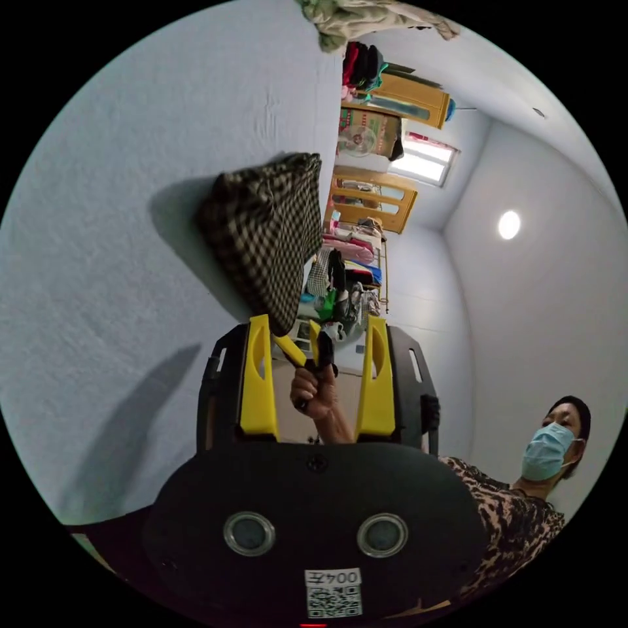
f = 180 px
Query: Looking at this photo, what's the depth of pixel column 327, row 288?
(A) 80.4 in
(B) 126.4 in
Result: A
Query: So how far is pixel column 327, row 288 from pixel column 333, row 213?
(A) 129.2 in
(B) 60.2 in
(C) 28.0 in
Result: B
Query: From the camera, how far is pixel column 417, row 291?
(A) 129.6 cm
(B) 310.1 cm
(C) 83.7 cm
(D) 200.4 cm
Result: B
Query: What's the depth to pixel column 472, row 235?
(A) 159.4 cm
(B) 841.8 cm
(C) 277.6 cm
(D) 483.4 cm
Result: C
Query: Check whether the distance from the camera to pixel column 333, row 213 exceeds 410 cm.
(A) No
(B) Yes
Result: A
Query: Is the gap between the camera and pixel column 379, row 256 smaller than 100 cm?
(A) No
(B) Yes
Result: A
